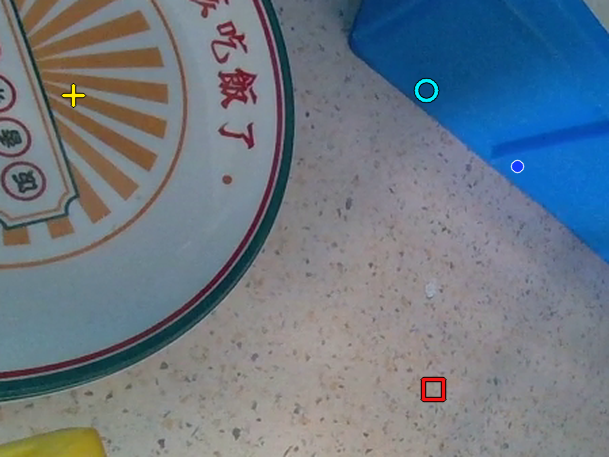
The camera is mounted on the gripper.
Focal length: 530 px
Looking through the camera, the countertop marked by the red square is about 25.1 cm away.
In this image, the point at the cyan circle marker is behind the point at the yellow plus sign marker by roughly 7.2 cm.
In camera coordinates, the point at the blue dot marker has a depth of 27.2 cm.
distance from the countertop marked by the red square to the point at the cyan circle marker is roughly 14.3 cm
